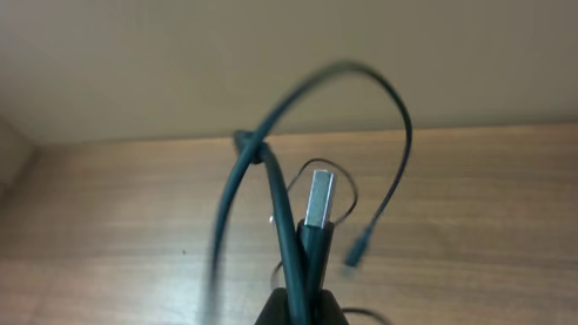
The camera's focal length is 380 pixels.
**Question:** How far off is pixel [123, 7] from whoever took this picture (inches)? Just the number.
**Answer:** 22.1

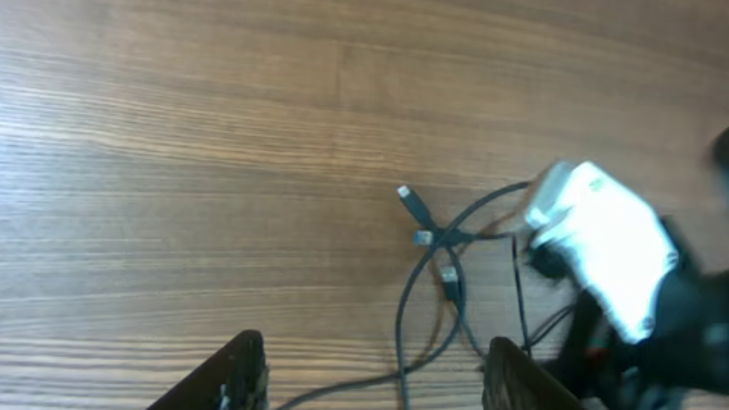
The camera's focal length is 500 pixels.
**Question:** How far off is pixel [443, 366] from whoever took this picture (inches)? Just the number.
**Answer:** 15.5

